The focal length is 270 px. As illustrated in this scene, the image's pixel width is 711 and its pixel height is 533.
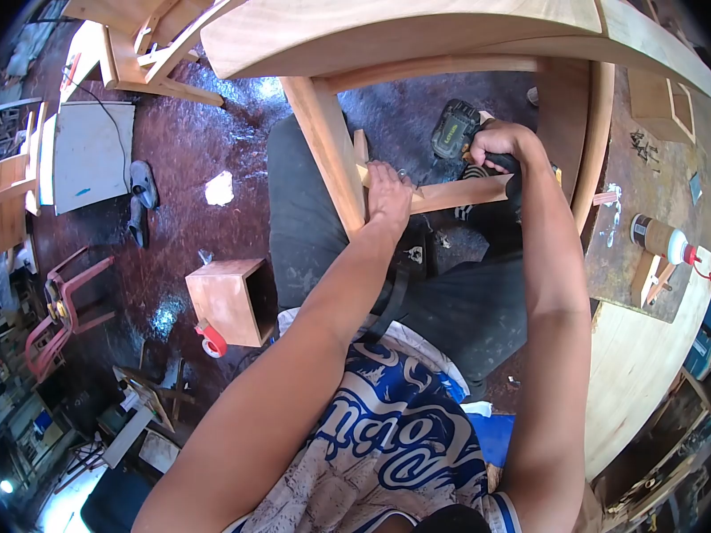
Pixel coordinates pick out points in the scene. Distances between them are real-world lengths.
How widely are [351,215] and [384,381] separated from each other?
0.236m

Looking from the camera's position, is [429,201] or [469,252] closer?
[429,201]

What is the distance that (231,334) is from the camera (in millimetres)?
1030

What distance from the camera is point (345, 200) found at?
379mm

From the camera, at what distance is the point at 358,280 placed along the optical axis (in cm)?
30.6

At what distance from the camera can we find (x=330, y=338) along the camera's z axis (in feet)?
0.825

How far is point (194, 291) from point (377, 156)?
34.72 inches

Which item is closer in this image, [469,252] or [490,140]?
[490,140]

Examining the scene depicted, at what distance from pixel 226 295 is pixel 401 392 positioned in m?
0.850

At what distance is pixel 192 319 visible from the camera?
133.2cm

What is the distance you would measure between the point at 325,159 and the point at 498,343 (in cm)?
39.2

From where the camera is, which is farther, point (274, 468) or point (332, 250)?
point (332, 250)

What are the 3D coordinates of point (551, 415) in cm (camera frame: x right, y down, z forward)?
(18.0, 13.4, 17.4)

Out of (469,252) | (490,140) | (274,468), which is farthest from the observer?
(469,252)

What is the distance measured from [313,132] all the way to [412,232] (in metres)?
0.692

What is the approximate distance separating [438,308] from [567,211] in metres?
0.258

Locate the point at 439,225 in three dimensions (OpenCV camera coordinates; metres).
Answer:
(0.296, -0.148, 0.927)

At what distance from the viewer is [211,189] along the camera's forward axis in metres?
1.033

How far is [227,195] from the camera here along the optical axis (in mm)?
1022

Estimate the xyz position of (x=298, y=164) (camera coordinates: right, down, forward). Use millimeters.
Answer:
(-93, -169, 422)

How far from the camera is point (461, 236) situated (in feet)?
3.089

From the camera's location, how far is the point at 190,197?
1.055 metres

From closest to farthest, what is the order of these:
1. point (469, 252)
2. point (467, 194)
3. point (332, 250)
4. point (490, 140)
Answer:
point (490, 140)
point (332, 250)
point (467, 194)
point (469, 252)
